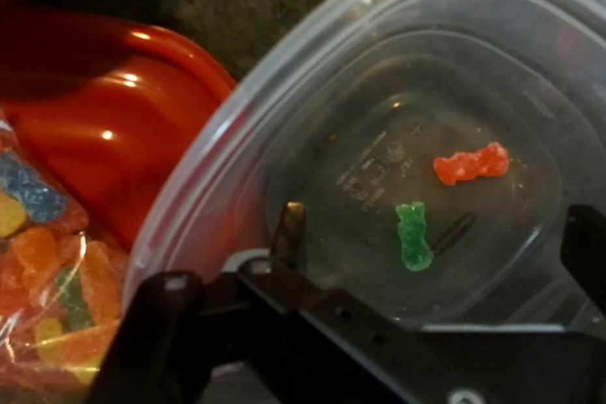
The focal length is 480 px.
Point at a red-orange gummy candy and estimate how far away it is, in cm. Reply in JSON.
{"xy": [470, 163], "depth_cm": 19.4}
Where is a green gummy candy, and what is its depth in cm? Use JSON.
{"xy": [414, 238], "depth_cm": 20.1}
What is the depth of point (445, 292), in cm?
21.3
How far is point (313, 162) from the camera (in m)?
0.196
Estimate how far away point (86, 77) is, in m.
0.175
